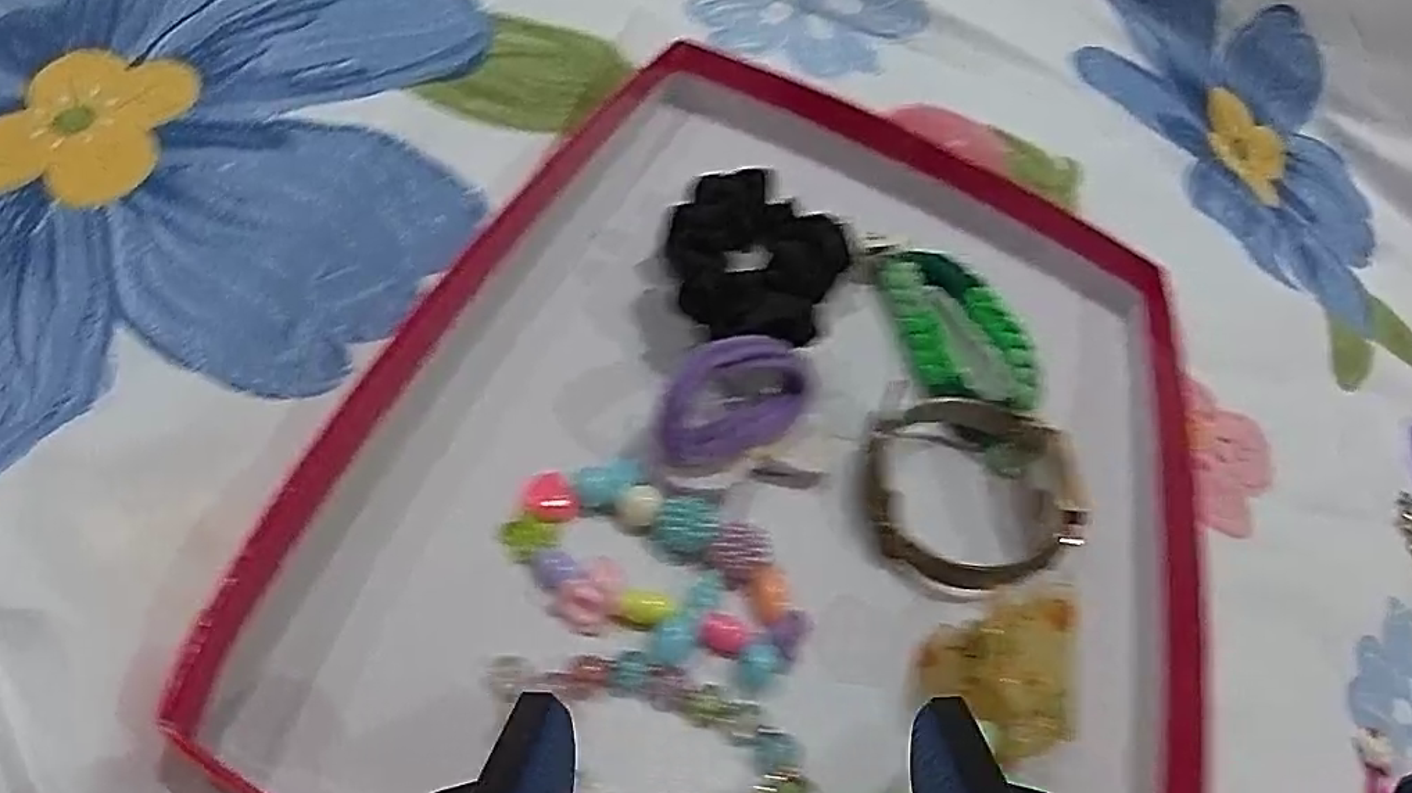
Does the width of the purple scrunchie at (692, 442) exceed 0.6 inches? Yes or no?

Yes

What is the true 3D distance from the purple scrunchie at (692, 442) to the black scrunchie at (723, 216)? Tell me briefly.

Estimated: 3.2 inches.

What distance is the black scrunchie at (723, 216) from the camera at? Tell me briefly.

Approximately 9.6 inches.

